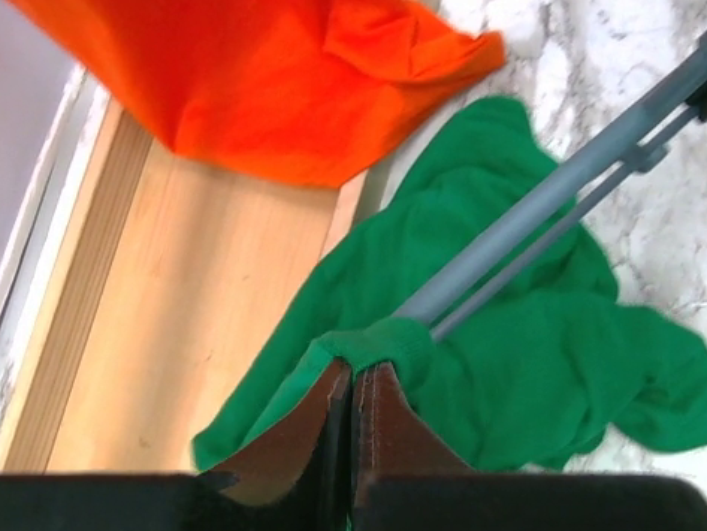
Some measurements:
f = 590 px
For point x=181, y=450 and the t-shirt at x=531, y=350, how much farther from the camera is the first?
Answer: approx. 4 in
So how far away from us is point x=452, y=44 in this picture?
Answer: approx. 17 in
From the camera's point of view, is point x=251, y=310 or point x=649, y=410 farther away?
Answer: point x=251, y=310
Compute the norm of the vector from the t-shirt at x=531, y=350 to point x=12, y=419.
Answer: approx. 16 in
